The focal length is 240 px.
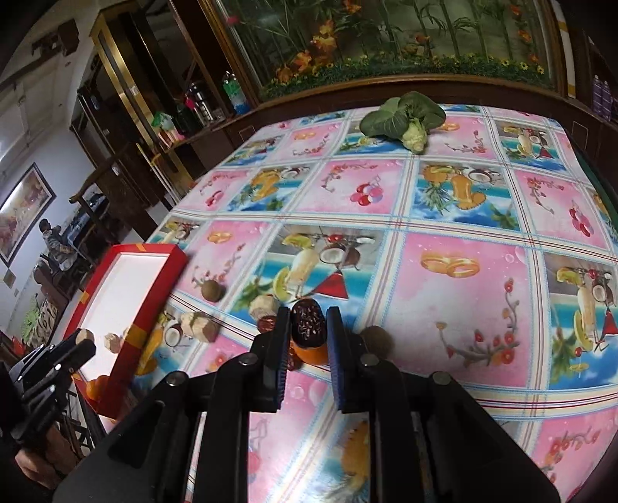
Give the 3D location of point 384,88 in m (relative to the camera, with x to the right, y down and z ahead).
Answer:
(0.367, -0.786, 0.879)

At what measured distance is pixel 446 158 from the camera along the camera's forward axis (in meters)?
0.272

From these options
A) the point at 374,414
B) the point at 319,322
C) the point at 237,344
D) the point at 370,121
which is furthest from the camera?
the point at 370,121

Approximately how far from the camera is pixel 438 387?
0.060 m

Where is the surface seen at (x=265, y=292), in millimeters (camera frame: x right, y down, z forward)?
(-39, 36, 226)

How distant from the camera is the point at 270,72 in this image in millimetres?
1107

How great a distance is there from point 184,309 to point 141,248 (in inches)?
7.46

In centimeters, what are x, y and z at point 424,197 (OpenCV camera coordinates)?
(13.1, -6.3, 23.6)

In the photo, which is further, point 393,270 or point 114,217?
point 114,217

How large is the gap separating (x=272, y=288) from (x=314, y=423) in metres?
0.130

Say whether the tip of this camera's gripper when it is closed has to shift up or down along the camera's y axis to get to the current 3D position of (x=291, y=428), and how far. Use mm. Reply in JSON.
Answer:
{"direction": "down", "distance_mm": 83}

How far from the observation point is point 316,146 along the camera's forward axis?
1.371ft

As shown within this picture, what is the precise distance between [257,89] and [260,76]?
0.310 ft

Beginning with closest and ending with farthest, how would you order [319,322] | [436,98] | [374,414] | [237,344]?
[374,414] → [319,322] → [237,344] → [436,98]

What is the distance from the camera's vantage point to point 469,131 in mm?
289

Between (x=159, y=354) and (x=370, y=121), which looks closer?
(x=159, y=354)

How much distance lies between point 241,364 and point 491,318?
0.556ft

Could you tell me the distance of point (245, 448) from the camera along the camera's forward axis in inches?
1.73

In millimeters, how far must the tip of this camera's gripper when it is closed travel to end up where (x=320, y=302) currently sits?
69

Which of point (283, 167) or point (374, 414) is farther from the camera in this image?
point (283, 167)

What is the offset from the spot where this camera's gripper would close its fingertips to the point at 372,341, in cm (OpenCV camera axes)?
(4.1, 1.8, 1.2)

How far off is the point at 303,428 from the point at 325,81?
1362mm

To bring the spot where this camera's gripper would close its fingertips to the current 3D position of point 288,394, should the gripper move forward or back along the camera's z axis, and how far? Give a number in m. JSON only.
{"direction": "forward", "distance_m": 0.022}

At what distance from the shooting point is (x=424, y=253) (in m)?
0.191

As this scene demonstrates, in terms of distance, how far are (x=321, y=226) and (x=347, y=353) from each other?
0.189m

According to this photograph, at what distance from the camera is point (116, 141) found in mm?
2354

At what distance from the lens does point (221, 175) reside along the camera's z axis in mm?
475
